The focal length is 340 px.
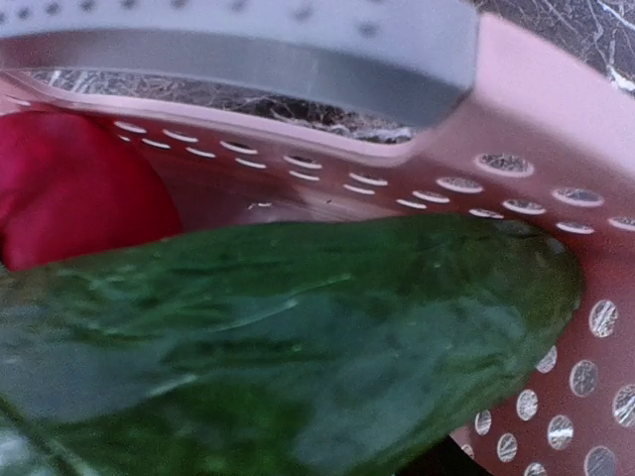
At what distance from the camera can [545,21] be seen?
103 mm
